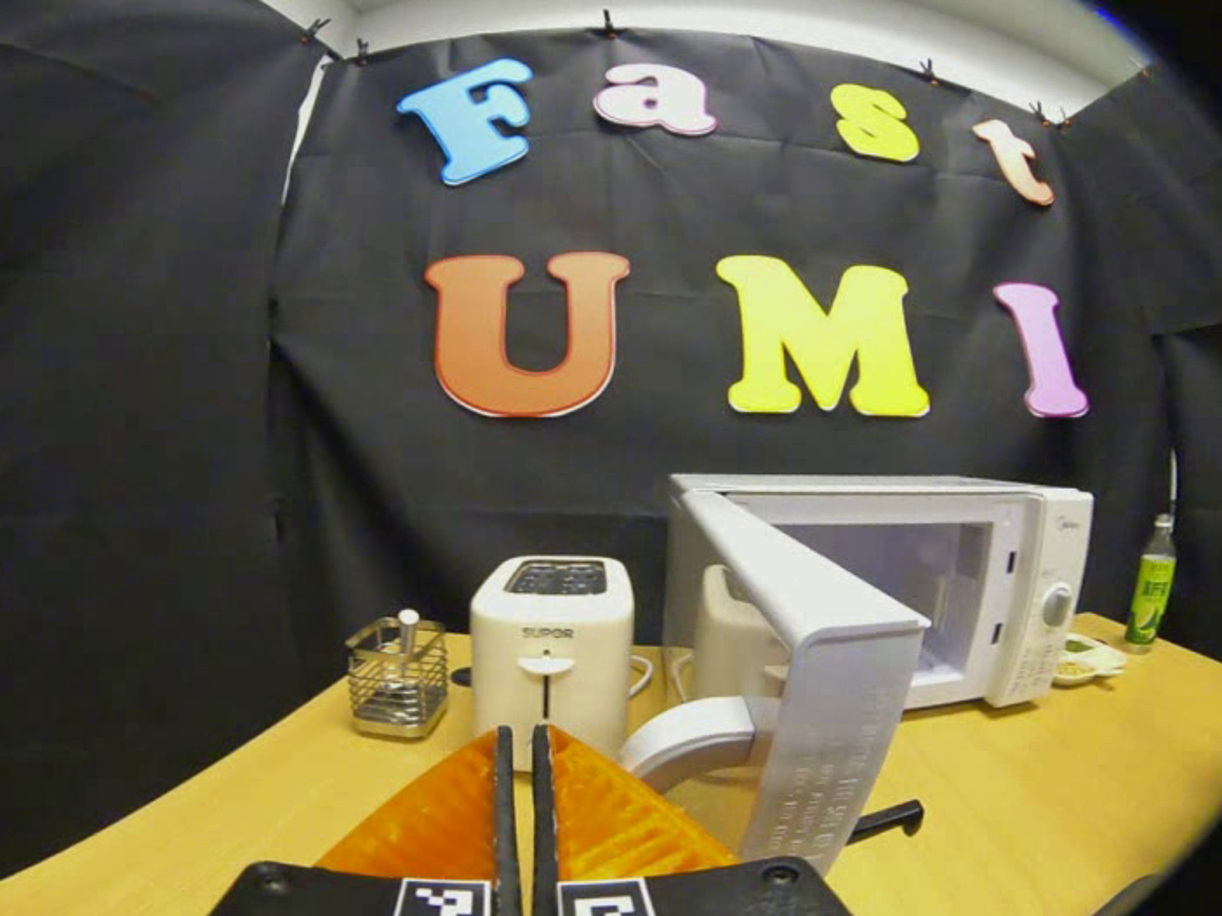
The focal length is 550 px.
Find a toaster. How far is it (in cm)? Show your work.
Position in the image: (550, 645)
Opposite edges: (471, 646), (629, 659)
Apparent span = sqrt((629 - 471)^2 + (659 - 646)^2) = 159 px
True span: about 11.6 cm
Distance = focal length * true span / apparent span = 550 * 11.6 / 159 = 40.1 cm
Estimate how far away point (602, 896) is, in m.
0.065
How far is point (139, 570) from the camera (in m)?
0.609
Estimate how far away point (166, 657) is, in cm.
62.9
